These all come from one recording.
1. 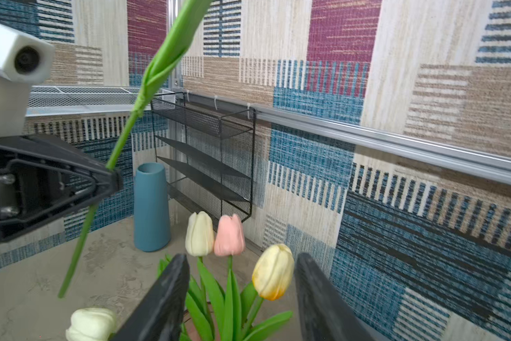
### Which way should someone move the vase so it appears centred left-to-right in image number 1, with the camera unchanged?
right

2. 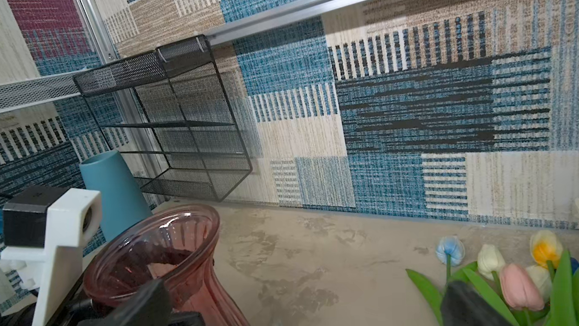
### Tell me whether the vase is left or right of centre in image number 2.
left

